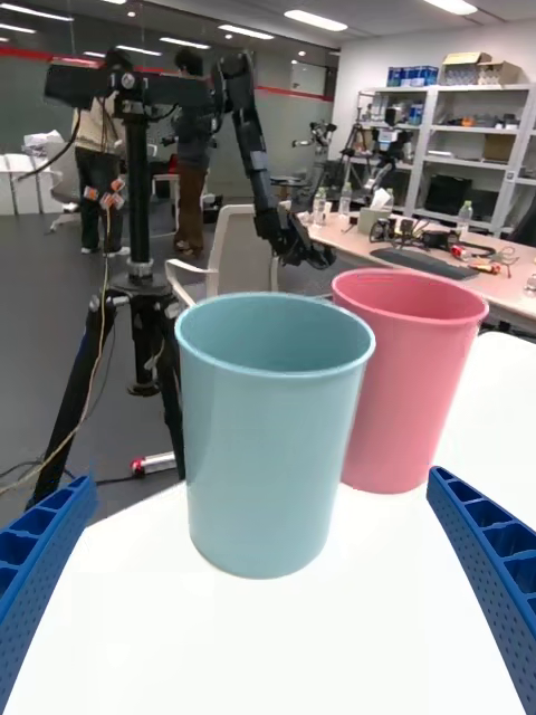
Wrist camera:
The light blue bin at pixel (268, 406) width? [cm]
13.7

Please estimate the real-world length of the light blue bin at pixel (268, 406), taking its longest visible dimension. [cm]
26.4

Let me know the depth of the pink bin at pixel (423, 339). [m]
0.409

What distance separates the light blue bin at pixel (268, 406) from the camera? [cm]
30.5

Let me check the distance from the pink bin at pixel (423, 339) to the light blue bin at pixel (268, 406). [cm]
18.6

